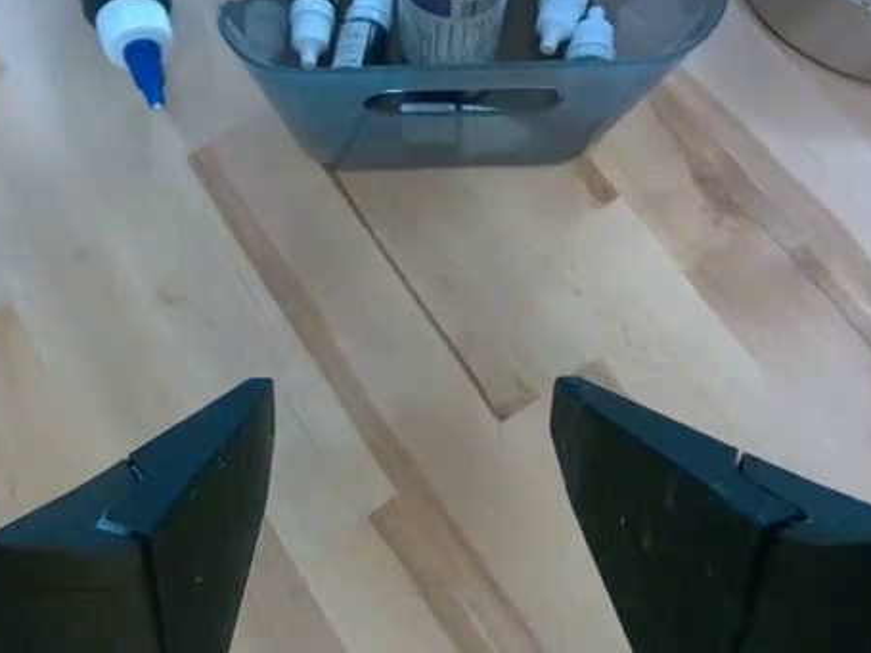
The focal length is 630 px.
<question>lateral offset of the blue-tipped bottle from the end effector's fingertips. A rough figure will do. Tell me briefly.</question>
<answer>Maybe 102 millimetres left.</answer>
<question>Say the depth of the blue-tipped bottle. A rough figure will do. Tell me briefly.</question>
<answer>Maybe 233 millimetres.</answer>
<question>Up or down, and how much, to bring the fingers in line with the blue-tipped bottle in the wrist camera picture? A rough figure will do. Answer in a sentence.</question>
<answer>I'd say 76 millimetres up.</answer>
